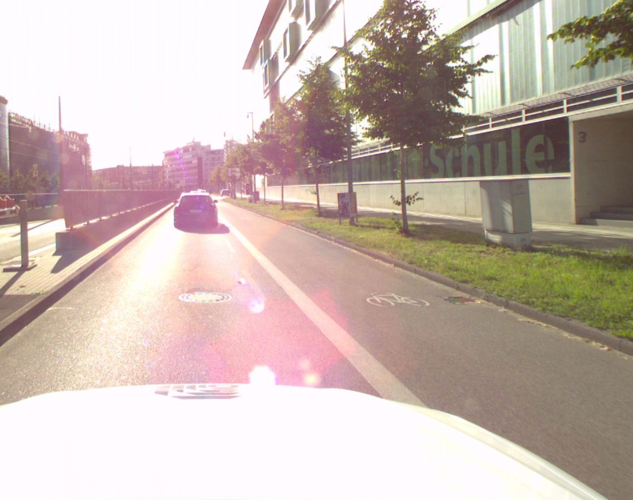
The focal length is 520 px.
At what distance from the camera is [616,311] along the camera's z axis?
21.6 ft

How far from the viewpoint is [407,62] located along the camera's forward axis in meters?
14.0

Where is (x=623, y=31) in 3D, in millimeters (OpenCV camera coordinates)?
(3083, -2283, 6102)

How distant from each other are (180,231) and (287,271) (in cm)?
967

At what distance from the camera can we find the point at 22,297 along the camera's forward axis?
6273 mm

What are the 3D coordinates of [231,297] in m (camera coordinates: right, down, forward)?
(-1.24, 0.67, 7.32)

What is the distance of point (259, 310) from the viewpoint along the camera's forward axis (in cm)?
661

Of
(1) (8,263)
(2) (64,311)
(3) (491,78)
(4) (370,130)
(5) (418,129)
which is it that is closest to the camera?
(2) (64,311)

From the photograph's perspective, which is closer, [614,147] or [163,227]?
[614,147]

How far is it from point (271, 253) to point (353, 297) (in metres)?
4.95

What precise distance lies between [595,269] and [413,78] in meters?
6.60

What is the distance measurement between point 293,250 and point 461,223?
6770mm

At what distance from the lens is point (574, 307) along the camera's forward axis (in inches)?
267

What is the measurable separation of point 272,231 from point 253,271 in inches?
343

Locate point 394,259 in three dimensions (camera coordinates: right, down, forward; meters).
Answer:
(1.42, 0.15, 11.19)

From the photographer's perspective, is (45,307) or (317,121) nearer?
(45,307)

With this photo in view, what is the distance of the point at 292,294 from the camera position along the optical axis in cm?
770

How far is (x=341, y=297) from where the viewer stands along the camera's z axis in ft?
24.9

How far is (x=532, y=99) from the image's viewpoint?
59.1 ft

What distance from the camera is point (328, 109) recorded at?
77.6 ft

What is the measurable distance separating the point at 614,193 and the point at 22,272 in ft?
51.6

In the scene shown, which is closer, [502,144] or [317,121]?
[317,121]

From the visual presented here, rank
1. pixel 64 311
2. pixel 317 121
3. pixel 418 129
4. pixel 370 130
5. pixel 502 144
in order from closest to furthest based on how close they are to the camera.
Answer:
pixel 64 311, pixel 418 129, pixel 370 130, pixel 317 121, pixel 502 144
